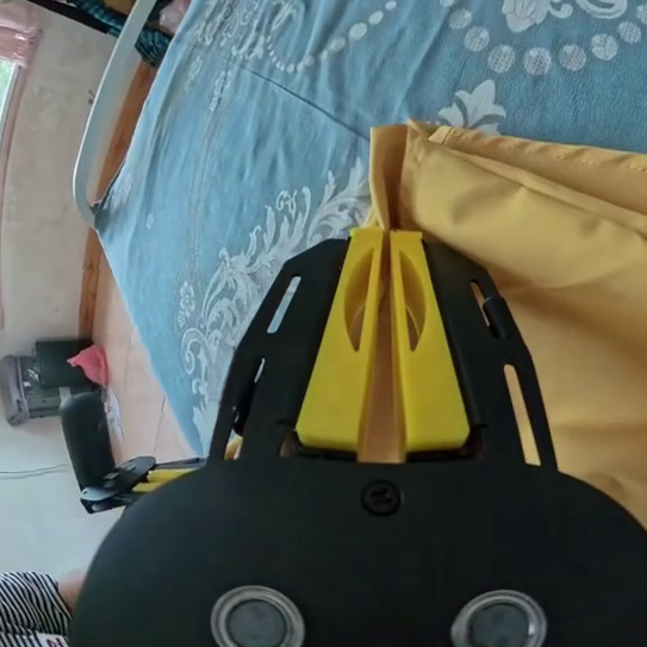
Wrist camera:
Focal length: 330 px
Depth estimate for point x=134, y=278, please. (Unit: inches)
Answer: around 25.3 in
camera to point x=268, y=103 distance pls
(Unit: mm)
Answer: around 341 mm
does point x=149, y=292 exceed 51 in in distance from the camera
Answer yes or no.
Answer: no
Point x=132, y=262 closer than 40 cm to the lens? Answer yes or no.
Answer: no
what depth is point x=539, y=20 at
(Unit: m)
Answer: around 0.142 m
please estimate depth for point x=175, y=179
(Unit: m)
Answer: around 0.504 m
